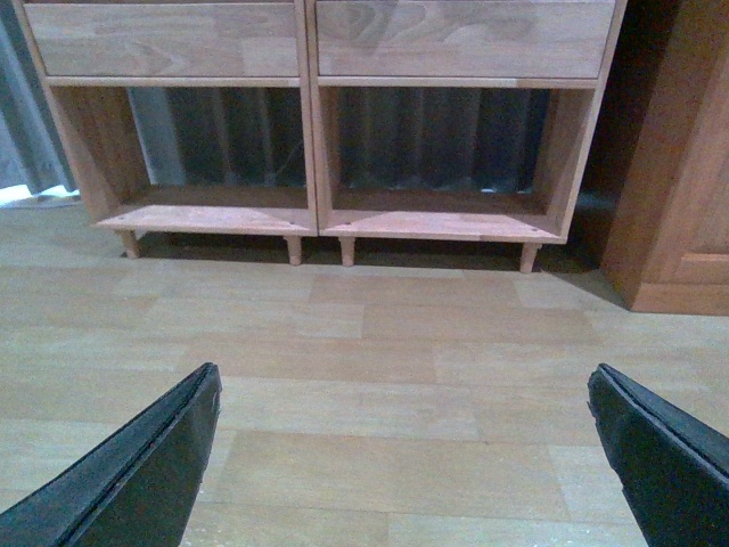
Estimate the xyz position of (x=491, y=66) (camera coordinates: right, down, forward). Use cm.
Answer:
(24.6, -41.0, 87.2)

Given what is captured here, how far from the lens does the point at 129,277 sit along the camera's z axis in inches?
44.11

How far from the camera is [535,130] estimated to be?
3.890ft

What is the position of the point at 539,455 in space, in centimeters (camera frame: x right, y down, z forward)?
(26.9, 27.2, 69.4)

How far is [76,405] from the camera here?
2.565 feet

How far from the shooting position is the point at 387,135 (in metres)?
1.227

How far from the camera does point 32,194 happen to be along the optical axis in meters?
1.477

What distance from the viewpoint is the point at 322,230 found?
3.666 feet

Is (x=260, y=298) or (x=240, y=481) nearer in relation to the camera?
(x=240, y=481)

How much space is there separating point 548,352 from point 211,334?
0.688m

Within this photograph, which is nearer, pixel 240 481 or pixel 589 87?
pixel 240 481

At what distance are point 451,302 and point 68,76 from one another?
0.949 m

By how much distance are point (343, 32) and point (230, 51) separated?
0.227m

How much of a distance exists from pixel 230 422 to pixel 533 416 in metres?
0.508

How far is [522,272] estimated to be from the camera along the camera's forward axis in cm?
114.2

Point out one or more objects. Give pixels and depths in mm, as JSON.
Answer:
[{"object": "darker wooden cabinet", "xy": [684, 171], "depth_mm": 835}]

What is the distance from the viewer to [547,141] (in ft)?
3.660

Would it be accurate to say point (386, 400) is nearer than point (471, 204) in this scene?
Yes
